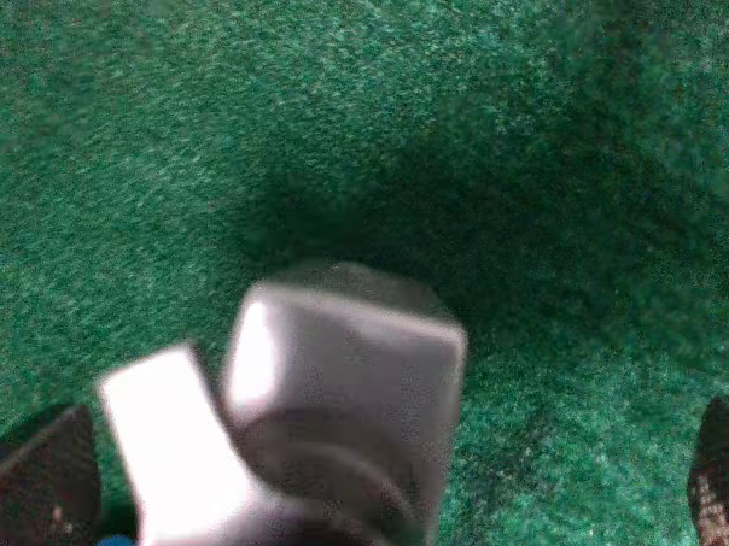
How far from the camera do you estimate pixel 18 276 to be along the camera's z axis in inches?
8.12

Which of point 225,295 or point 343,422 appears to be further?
point 225,295

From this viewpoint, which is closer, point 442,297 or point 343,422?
point 343,422

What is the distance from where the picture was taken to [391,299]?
0.376 ft

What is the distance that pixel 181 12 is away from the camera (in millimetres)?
204

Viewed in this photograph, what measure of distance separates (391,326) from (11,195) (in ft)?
0.481

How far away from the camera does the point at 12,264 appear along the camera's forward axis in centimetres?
20.6

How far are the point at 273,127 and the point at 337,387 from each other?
0.390 ft

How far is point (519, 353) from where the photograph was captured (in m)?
0.209

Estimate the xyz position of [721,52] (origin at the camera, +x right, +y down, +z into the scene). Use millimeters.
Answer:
(98, -61, 204)

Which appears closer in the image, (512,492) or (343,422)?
(343,422)

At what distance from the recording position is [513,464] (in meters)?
0.211

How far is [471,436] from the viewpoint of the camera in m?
0.211

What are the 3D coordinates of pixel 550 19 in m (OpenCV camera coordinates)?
(0.052, -0.070, 0.205)

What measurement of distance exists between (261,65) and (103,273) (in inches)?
2.87

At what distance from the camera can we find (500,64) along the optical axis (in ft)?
0.673

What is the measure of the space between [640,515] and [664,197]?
0.091 m

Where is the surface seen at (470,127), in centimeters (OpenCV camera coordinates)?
(3.0, -4.1, 20.6)

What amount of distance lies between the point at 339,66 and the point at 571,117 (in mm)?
66

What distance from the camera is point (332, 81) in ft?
0.674

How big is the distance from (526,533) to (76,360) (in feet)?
0.448
